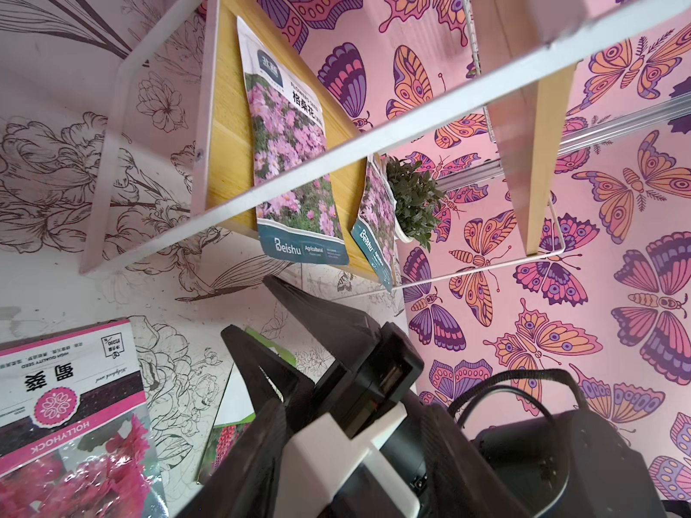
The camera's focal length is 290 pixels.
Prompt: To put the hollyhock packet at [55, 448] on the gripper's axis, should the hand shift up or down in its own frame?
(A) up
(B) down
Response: B

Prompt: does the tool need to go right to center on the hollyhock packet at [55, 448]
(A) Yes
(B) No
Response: B

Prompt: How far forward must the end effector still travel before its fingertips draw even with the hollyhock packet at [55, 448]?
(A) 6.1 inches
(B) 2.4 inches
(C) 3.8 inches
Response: B

